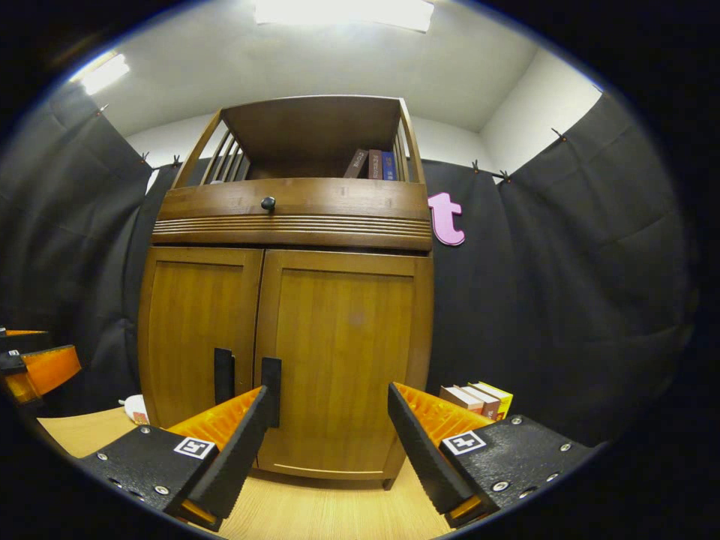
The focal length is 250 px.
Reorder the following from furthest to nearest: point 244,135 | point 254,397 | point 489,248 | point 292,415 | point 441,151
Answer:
point 441,151, point 489,248, point 244,135, point 292,415, point 254,397

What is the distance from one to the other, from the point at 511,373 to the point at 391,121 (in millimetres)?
1253

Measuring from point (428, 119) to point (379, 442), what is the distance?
9.195 feet

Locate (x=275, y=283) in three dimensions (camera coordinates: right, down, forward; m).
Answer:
(-0.142, 0.025, 0.386)

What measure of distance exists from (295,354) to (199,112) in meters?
2.565

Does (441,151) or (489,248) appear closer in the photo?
(489,248)

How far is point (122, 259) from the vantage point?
753 mm

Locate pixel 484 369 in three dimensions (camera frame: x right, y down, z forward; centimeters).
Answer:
(56.8, 48.2, 86.9)

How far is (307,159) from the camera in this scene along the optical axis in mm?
892

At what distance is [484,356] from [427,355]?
2.410ft

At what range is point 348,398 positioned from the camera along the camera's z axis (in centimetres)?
34.7

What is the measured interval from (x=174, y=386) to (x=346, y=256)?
46.1cm

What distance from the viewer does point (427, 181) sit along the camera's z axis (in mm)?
1123

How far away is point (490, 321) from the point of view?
92.8 cm

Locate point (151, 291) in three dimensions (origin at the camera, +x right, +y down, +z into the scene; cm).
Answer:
(-42.5, 4.8, 35.1)

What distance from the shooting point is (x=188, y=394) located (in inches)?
12.64

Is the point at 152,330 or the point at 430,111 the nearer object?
the point at 152,330

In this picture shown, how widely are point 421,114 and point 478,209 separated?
67.62 inches

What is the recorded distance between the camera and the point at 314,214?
1.381 ft

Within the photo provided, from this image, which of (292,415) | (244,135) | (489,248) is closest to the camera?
(292,415)

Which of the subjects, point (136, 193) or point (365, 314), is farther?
point (136, 193)

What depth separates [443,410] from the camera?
0.336 feet

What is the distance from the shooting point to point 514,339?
2.943 ft
